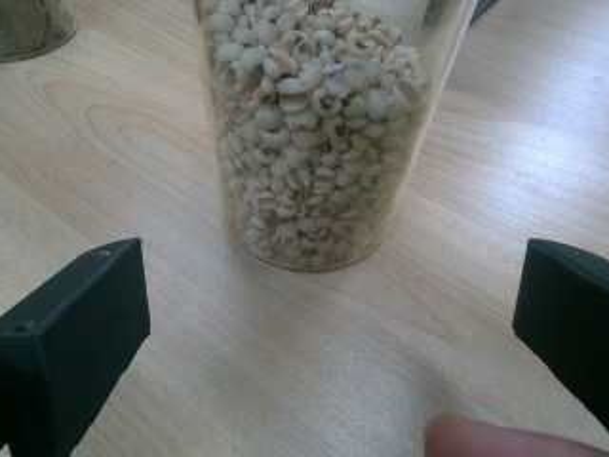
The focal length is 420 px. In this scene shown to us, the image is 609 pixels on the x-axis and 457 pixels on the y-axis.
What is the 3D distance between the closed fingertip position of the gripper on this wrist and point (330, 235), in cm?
3.0

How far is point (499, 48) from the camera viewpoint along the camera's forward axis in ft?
0.864

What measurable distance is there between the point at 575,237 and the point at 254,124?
0.473 feet

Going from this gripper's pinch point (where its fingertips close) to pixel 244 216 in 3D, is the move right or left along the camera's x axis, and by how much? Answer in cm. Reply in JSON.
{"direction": "left", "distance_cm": 2.8}

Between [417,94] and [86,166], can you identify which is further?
[86,166]

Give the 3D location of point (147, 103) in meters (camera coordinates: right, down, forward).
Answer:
(-0.082, -0.065, 0.215)

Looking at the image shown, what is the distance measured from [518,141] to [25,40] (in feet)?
0.886

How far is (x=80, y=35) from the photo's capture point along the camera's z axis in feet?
0.839

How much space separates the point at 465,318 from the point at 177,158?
139 mm

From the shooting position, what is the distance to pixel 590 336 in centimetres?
7.7

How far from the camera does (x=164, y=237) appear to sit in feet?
0.537

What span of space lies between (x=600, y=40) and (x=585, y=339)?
11.12 inches

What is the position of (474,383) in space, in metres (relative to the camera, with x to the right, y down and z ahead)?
(0.055, 0.051, 0.135)

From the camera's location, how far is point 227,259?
15.9 cm

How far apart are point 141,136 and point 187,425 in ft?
0.448

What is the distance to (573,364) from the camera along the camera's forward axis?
0.082 m

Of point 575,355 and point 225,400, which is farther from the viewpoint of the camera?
point 225,400

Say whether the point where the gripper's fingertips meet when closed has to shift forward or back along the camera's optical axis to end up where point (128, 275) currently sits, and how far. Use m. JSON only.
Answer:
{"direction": "back", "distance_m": 0.032}

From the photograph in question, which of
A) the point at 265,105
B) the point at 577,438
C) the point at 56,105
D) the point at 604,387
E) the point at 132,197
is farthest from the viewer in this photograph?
the point at 56,105

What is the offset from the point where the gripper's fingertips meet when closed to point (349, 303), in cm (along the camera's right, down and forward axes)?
(1.0, 2.1, 3.8)

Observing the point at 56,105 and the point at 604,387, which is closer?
the point at 604,387

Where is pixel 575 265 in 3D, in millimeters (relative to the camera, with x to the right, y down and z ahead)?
(53, 7, 81)

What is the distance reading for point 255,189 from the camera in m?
0.131

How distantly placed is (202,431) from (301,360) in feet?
0.120

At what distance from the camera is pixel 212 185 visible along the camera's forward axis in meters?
0.182

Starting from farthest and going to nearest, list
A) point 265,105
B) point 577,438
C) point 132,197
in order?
point 132,197 → point 577,438 → point 265,105

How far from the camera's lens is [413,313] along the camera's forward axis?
0.149 m
